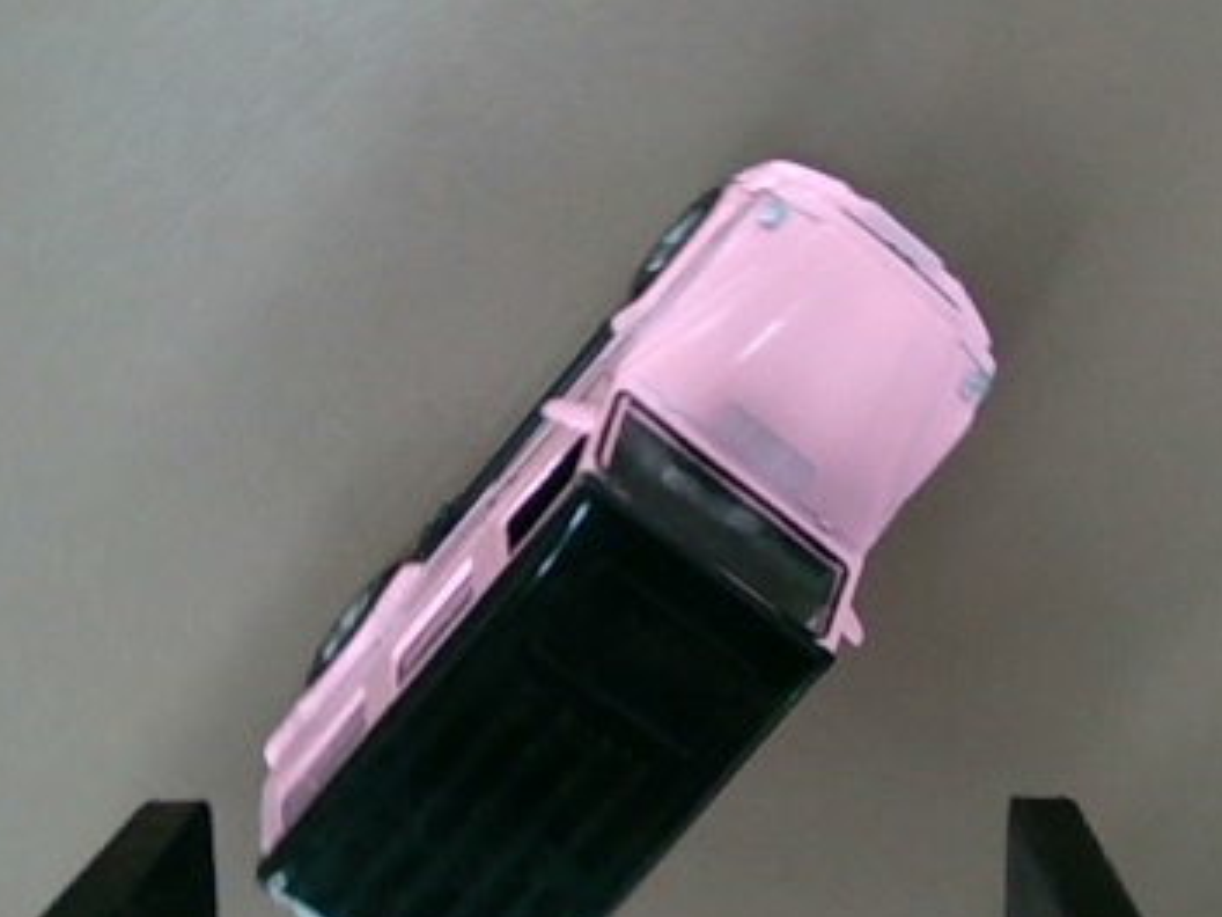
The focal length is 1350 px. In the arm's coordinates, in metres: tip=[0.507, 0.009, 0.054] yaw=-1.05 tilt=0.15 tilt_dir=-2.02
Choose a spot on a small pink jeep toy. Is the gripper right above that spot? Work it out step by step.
Small pink jeep toy: pixel (529, 706)
Going straight down, the gripper lands at: (610, 762)
Offset right in the image ≈ -0.010 m
Offset up in the image ≈ 0.008 m
Image right, in the arm's axes = (cos(yaw), sin(yaw)) = (cos(-1.05), sin(-1.05)) = (0.498, -0.867)
Image up, in the arm's axes = (-sin(yaw), cos(yaw)) = (0.867, 0.498)
Move = offset right · image right + offset up · image up = -0.010 · (0.498, -0.867) + 0.008 · (0.867, 0.498) = (0.002, 0.013) m
New position = tip + move = (0.507, 0.009) + (0.002, 0.013) = (0.509, 0.022) m
Length of the move = √(0.002² + 0.013²) = 0.013 m
Lined up (within 0.02 m)? 0.013 < 0.02, so yes
